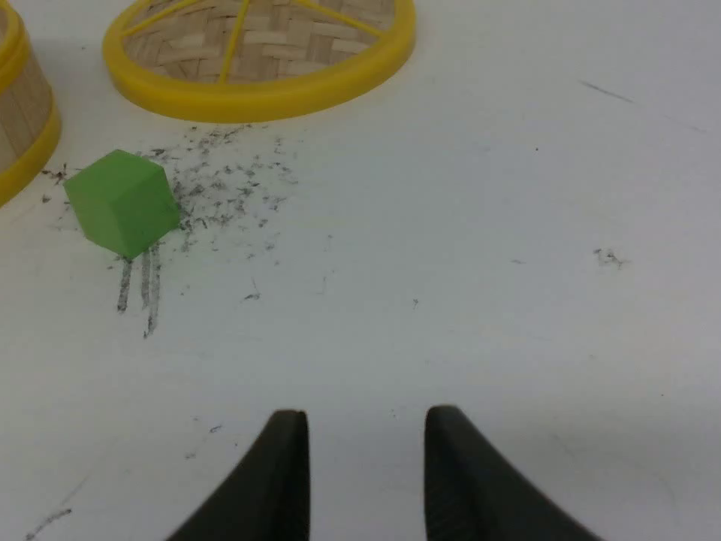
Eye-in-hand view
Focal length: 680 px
**Tell me the distance from the camera to the surface at x=393, y=343. Use centimetres.**
27.7

**Tell me the distance from the camera to the surface at x=341, y=254. Use centimetres.**
32.1

**Tell me the distance from the camera to the surface at x=31, y=238. Use centimetres.**
34.4

**Tell me the distance from the camera to the surface at x=297, y=506. Use centimetres.**
9.7

**Tell me the distance from the camera to the surface at x=244, y=304. Use centimetres.**
29.9

**Tell me the distance from the camera to the surface at x=438, y=443. Use centimetres.**
10.1

